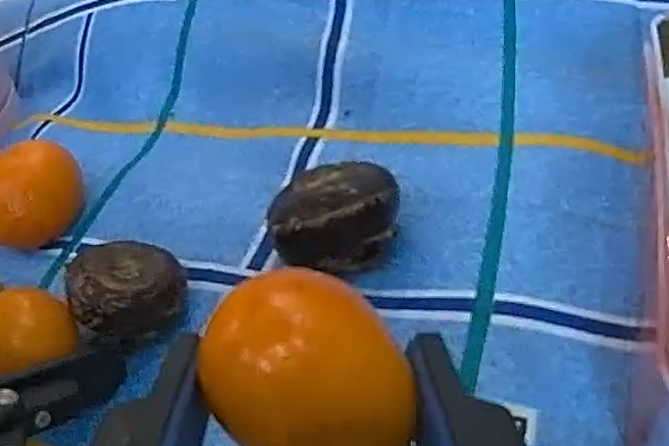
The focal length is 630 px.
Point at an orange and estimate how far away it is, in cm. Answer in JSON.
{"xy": [301, 372], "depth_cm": 9.6}
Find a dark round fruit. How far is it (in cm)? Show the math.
Location: (335, 215)
Endpoints: (266, 218), (397, 218)
Size in the image = 397 − 266 = 131 px
True size ≈ 4.0 cm
Depth = focal length × true size ÷ size in the image = 630 × 4.0 ÷ 131 = 19.2 cm
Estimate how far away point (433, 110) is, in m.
0.24
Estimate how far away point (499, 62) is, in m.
0.25
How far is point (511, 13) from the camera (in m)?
0.25
